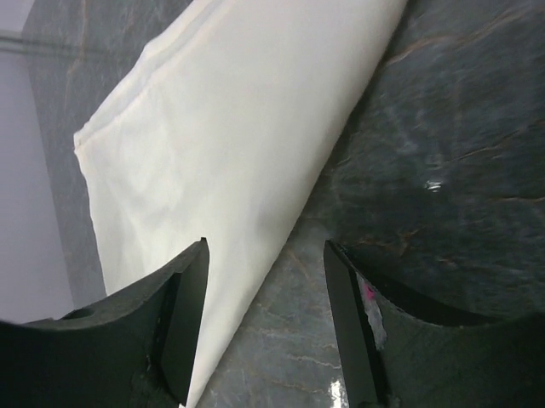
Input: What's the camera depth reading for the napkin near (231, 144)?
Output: 194 millimetres
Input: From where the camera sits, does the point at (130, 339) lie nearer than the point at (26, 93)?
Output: yes
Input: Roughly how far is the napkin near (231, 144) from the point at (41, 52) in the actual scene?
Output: 466 millimetres
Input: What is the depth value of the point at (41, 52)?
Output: 482 millimetres
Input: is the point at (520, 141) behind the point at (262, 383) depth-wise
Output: no
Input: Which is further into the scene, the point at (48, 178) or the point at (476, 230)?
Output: the point at (48, 178)
